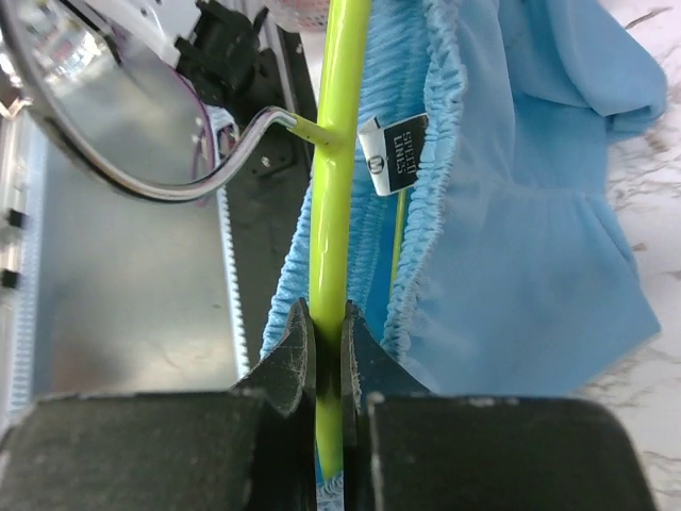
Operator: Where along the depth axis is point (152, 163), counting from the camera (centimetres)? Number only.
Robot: 62.0
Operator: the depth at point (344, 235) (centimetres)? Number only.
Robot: 11.6
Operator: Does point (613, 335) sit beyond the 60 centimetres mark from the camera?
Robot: nope
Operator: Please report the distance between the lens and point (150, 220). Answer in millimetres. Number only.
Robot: 584
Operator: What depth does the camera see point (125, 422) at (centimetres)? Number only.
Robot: 3.3
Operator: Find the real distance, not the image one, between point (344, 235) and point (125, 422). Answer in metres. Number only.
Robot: 0.087
